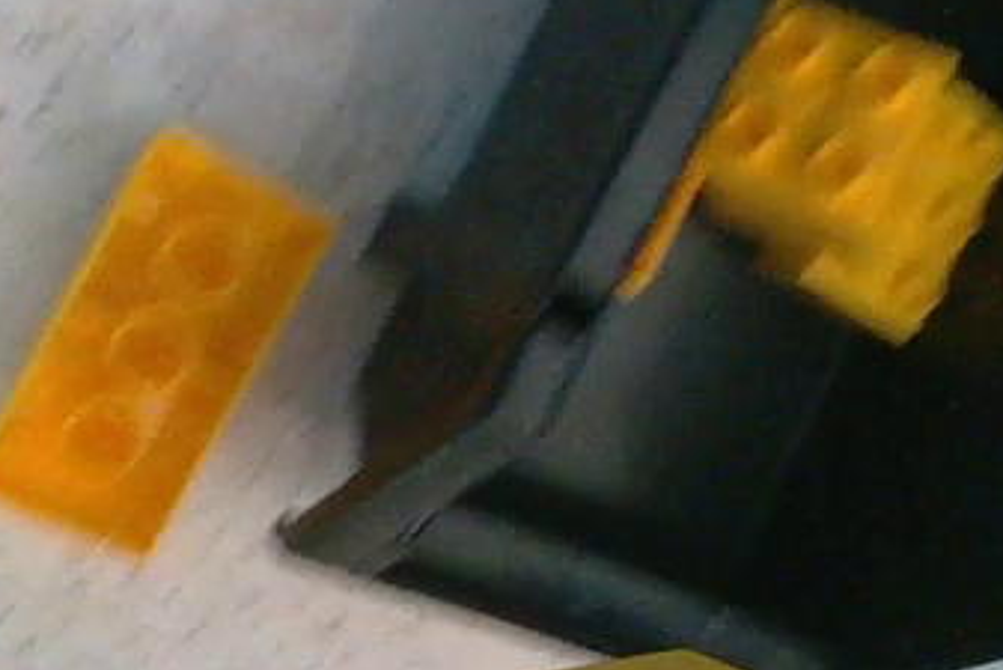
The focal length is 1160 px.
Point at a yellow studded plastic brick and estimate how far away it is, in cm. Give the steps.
Position in the image: (203, 254)
Endpoints: (54, 516), (249, 175)
Size in pixels = √((249 − 54)² + (516 − 175)²) = 393 px
Real size ≈ 6.2 cm
Depth = focal length × real size ÷ size in pixels = 1160 × 6.2 ÷ 393 = 18.3 cm
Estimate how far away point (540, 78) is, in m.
0.197
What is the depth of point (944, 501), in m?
0.214
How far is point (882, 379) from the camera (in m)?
0.237
